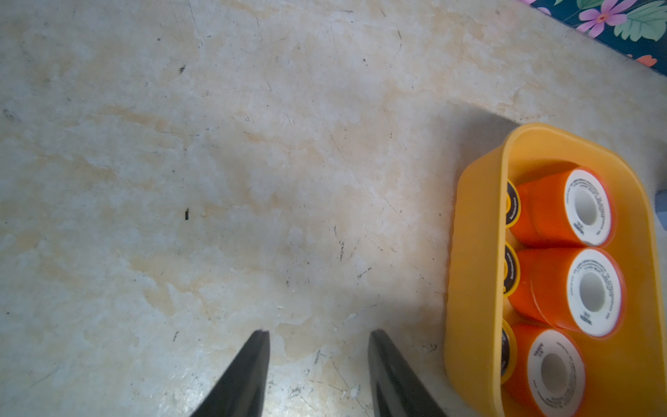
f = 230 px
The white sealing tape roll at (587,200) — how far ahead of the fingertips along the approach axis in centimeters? Looks like 13.9 cm.
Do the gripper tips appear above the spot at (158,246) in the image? No.
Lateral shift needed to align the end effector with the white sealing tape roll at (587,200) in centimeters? Roughly 25.2 cm right for the white sealing tape roll at (587,200).
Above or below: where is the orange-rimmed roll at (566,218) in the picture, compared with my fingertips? The orange-rimmed roll at (566,218) appears above the fingertips in the picture.
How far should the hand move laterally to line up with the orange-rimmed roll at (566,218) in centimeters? It's 21.4 cm right.
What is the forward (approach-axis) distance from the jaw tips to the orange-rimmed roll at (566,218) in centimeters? Estimated 11.7 cm.
